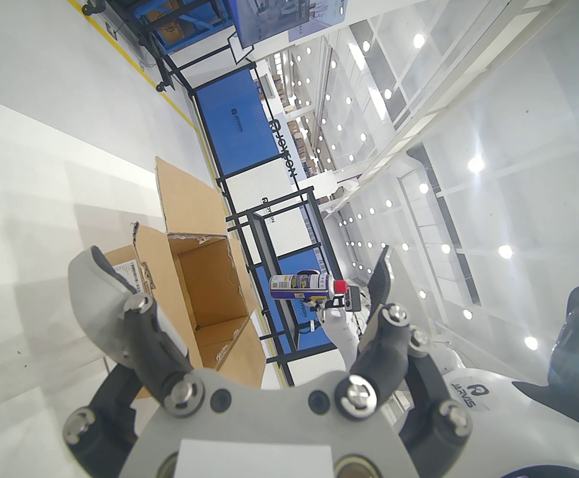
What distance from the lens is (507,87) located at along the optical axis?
3338 mm

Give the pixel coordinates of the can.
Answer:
(304,287)

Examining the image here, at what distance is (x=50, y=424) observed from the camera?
21.5cm

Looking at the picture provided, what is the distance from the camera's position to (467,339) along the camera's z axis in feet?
16.359

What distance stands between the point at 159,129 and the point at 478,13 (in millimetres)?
4341

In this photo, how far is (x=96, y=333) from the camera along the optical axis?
0.238 feet

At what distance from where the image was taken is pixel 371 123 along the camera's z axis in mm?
4895

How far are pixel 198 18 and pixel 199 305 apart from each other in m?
3.304

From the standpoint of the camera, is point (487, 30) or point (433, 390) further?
point (487, 30)

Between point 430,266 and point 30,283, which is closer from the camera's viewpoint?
point 30,283

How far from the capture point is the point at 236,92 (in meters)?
3.374

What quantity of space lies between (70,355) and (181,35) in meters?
3.628

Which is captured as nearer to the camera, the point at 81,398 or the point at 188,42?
the point at 81,398

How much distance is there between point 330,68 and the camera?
16.318 ft

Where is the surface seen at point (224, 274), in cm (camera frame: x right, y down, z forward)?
(-17.9, 9.8, 62.0)

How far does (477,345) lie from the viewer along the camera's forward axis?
15.588ft

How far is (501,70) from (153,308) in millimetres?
5252

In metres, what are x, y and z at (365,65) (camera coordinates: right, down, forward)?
(1.482, -3.372, 4.432)
